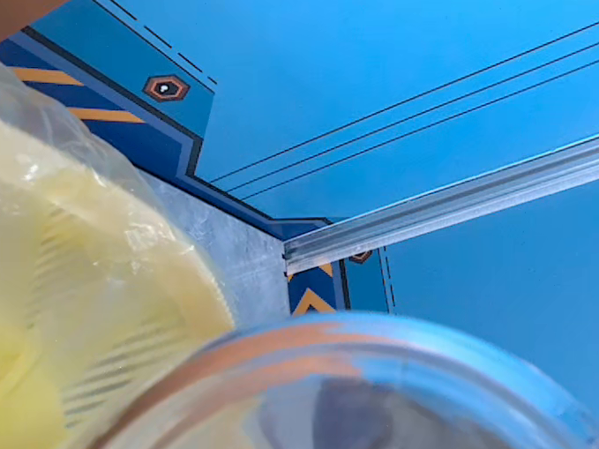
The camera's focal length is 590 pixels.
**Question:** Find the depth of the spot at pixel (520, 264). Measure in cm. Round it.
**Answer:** 84 centimetres

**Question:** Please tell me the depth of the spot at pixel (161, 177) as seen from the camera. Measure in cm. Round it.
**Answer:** 77 centimetres

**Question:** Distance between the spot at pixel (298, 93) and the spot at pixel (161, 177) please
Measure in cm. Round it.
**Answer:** 23 centimetres

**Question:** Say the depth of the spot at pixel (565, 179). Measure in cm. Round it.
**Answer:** 81 centimetres

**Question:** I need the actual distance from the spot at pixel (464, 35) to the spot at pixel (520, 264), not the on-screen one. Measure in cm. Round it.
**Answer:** 38 centimetres

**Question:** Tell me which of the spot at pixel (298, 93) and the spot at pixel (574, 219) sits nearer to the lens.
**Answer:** the spot at pixel (298, 93)

